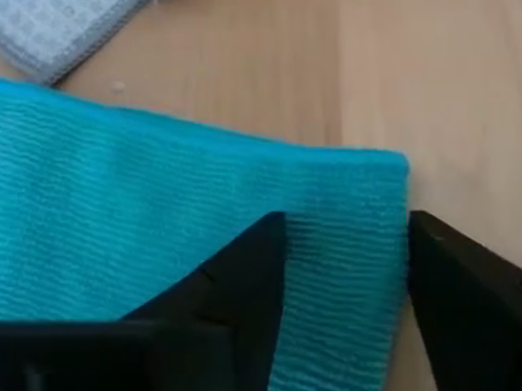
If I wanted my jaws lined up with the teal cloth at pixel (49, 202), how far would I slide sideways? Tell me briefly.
81 mm left.
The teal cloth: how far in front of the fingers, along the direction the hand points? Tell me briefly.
Roughly 16 mm ahead of the tips.
